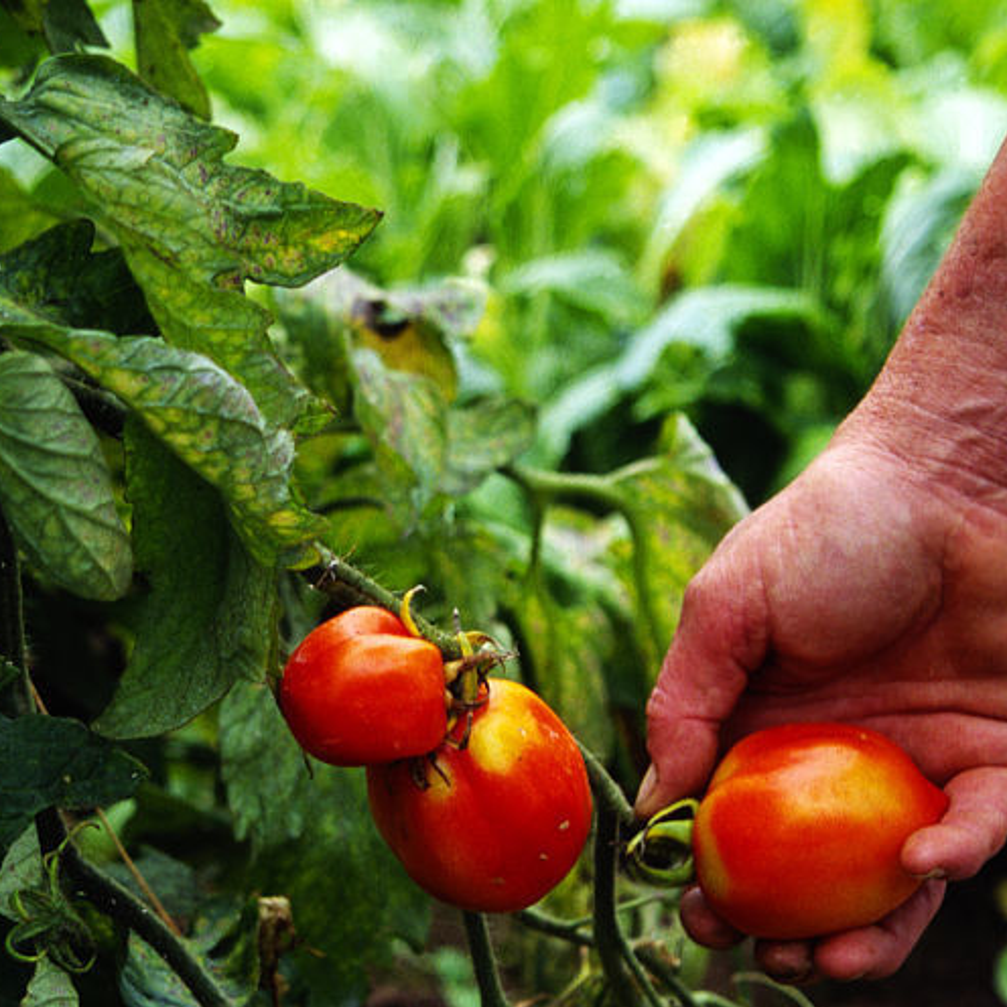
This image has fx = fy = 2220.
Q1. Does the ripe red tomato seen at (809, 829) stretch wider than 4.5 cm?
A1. Yes

